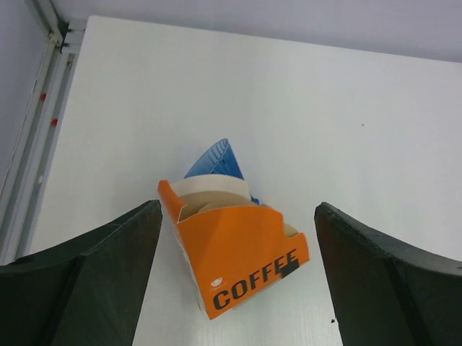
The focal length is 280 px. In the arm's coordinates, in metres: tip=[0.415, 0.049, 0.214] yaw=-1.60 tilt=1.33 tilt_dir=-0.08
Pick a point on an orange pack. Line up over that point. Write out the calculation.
Orange pack: at (240, 246)
Spot straight below the gripper: (218, 247)
Offset right in the image ~ 0.020 m
Offset up in the image ~ 0.003 m
Image right, in the arm's axes = (cos(yaw), sin(yaw)) = (cos(-1.60), sin(-1.60)) = (-0.029, -1.000)
Image up, in the arm's axes = (-sin(yaw), cos(yaw)) = (1.000, -0.029)
Move = offset right * image right + offset up * image up = 0.020 * (-0.029, -1.000) + 0.003 * (1.000, -0.029) = (0.002, -0.020) m
Target = tip + move = (0.415, 0.049) + (0.002, -0.020) = (0.417, 0.029) m
Distance to move = sqrt(0.002**2 + (-0.020)**2) = 0.02010 m
Lined up already (within 0.02 m)? 0.02010 >= 0.02, so no
